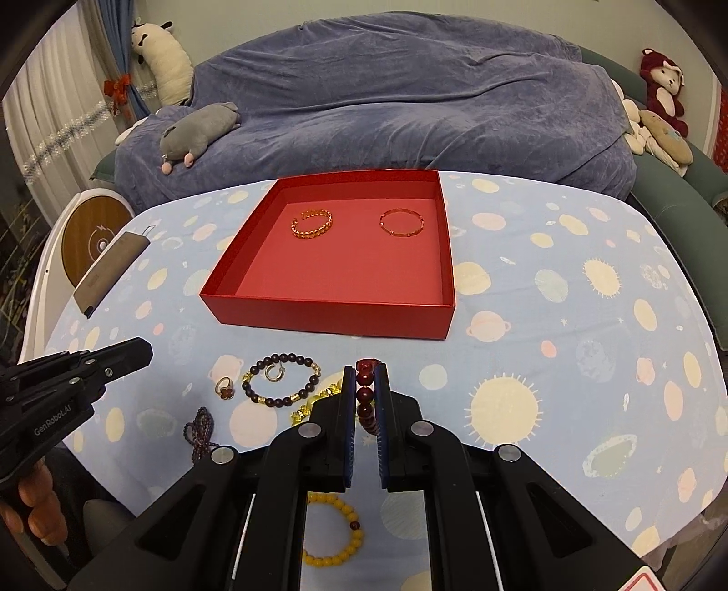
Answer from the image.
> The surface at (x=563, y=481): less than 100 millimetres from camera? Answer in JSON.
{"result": false}
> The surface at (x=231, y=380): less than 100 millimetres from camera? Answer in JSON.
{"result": false}
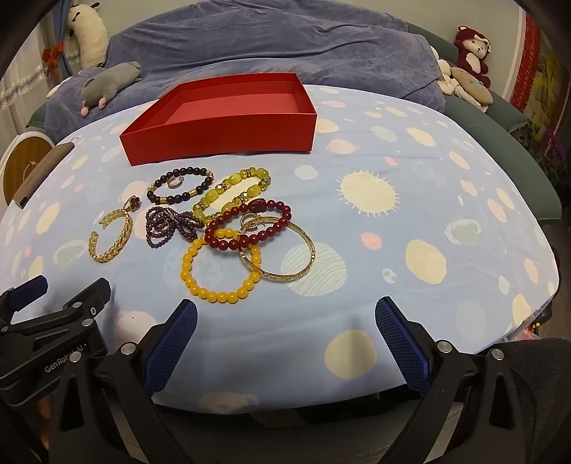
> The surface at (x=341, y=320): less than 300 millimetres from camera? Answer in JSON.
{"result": true}
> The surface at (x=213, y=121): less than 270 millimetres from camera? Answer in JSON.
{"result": true}
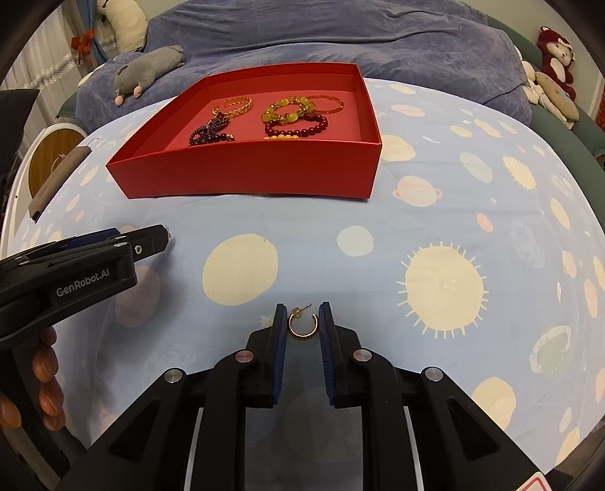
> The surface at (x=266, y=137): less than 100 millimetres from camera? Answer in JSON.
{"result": false}
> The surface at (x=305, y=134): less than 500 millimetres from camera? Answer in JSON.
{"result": true}
